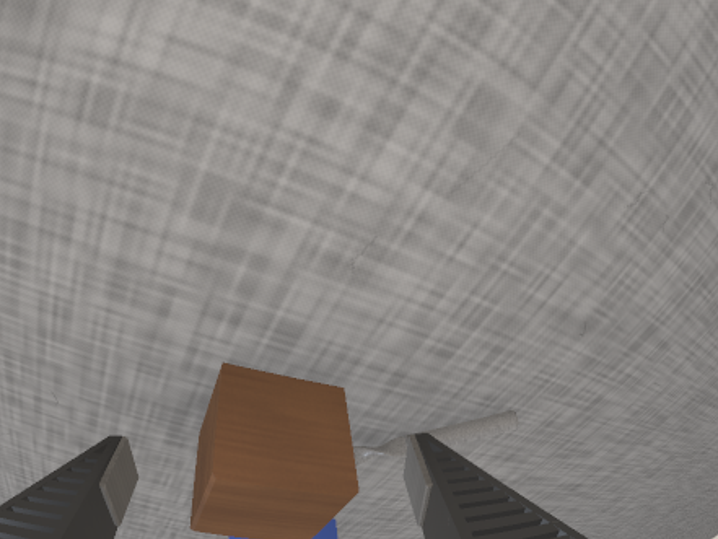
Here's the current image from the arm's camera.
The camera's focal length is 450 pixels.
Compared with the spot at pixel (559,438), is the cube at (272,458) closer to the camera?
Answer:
yes
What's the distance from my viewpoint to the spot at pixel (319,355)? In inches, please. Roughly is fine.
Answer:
5 in
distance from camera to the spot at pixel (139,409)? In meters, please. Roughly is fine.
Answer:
0.12 m
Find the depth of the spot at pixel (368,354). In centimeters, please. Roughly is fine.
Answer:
12 cm
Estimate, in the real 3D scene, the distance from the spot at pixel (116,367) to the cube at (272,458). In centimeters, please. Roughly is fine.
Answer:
5 cm
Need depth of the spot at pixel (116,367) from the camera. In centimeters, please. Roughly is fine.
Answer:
11 cm
